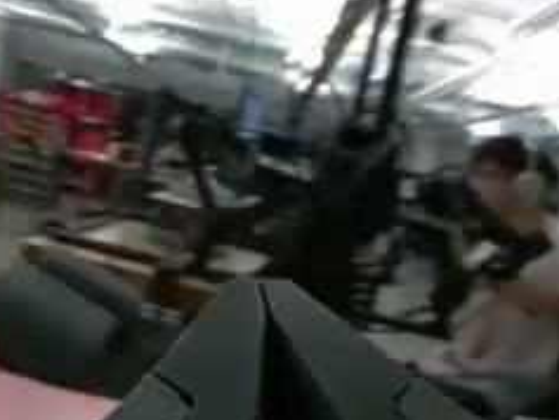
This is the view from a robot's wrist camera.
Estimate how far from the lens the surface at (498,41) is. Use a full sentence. Judging by eye, the surface at (498,41) is 5.43 meters from the camera.
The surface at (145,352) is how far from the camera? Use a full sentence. From the viewpoint of this photo, the surface at (145,352) is 0.46 meters away.
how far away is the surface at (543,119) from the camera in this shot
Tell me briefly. The scene depth at the surface at (543,119) is 5.42 meters.
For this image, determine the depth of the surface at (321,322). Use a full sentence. Looking through the camera, the surface at (321,322) is about 0.09 meters away.
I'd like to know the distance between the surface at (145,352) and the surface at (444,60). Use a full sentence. The Euclidean distance from the surface at (145,352) to the surface at (444,60) measures 5.30 meters.
